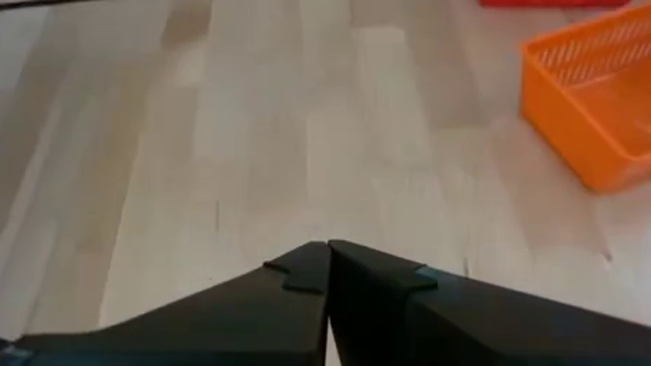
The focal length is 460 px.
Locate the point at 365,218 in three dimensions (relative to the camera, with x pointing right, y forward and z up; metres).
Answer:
(0.027, 0.328, -0.025)

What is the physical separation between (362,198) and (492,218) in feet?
0.29

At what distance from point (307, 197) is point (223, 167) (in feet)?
0.24

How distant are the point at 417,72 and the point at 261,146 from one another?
0.15m

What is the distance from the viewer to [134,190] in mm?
349

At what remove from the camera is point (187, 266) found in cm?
31.3

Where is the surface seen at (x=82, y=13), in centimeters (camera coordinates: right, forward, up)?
(-27.4, 49.2, 19.2)

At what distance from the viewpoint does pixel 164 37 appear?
0.46m

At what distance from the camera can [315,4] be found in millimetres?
473

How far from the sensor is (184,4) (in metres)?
0.49

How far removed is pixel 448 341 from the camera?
0.176 ft

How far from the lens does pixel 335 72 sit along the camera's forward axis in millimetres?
414

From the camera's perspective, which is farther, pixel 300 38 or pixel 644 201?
pixel 300 38

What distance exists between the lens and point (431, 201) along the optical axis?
1.096 feet

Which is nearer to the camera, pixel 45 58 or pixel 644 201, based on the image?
pixel 644 201

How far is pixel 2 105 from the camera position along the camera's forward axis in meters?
0.41

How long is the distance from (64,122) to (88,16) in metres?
0.16

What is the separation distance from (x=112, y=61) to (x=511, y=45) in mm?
378

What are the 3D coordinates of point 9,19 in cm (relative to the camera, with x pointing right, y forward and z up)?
(-36.5, 49.4, 19.0)

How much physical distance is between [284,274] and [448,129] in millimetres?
319
